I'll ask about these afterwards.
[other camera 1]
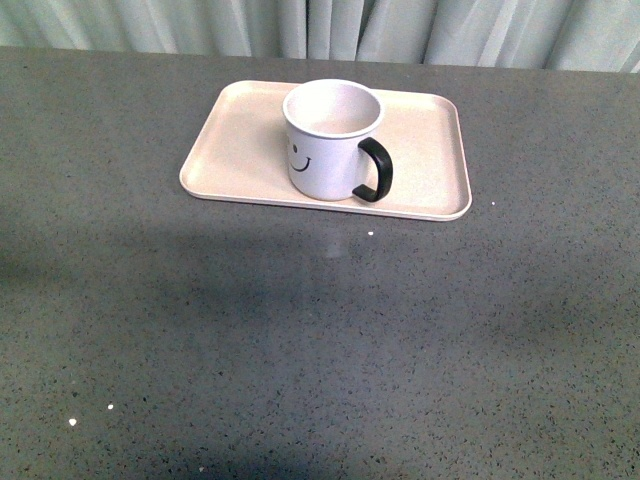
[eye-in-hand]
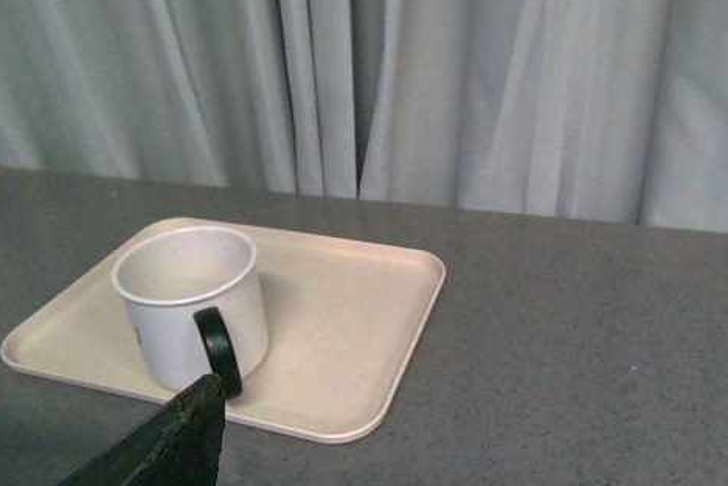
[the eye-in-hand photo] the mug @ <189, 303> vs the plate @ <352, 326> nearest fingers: the mug
